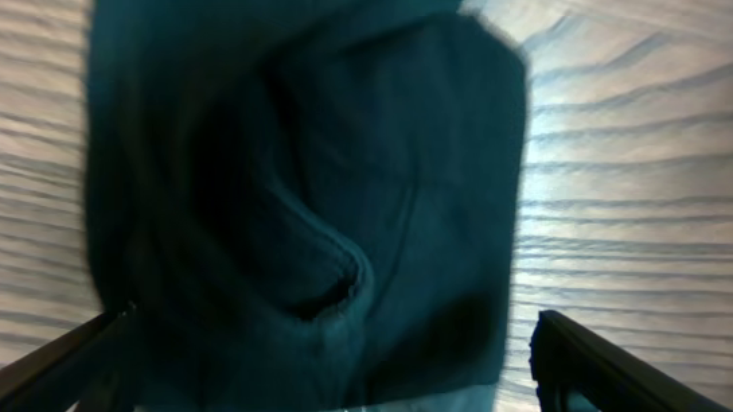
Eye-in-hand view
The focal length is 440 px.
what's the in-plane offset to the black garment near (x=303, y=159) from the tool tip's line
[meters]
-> 0.010 meters to the left; 0.019 meters up
